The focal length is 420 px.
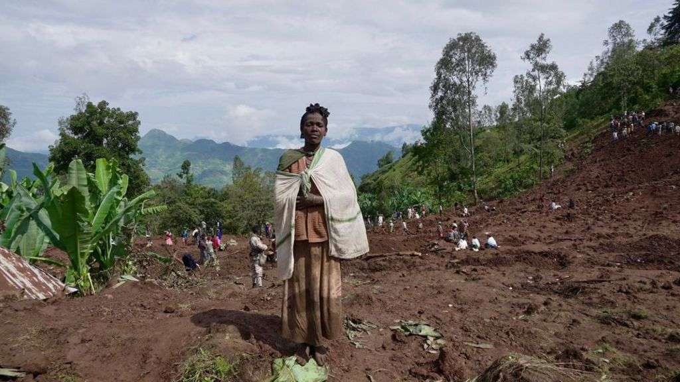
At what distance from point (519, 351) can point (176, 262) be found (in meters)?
8.51

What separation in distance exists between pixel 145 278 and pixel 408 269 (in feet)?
21.0

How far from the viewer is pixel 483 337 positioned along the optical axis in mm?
5281

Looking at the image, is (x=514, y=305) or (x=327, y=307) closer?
(x=327, y=307)

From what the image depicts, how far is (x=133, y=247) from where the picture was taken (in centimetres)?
853

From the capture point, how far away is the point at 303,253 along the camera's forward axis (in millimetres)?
3783

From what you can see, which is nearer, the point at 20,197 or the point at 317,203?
the point at 317,203

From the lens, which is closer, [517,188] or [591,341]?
[591,341]

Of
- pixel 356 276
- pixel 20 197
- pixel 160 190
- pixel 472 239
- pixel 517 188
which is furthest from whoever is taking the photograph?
pixel 160 190

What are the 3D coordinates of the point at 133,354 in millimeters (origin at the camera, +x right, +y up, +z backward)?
(-1946, -1545, -3947)

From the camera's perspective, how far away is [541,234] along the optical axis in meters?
15.3

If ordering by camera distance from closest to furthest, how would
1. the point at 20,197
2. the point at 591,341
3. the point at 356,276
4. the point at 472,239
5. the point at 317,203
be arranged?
the point at 317,203, the point at 591,341, the point at 20,197, the point at 356,276, the point at 472,239

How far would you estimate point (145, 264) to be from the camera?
28.1ft

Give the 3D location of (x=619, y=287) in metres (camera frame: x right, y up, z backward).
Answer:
(5.19, -1.80, -7.78)

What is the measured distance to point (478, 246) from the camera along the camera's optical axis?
13531 millimetres

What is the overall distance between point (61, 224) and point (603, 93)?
152ft

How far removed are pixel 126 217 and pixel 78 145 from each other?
16.3m

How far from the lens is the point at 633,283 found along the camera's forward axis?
26.4 ft

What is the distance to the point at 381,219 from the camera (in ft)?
76.5

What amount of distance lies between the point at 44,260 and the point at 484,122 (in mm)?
66882

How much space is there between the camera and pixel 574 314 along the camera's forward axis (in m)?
6.47

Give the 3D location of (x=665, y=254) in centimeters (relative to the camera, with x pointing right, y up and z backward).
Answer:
(824, -161, -1061)

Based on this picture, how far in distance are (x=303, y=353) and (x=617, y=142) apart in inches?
1254
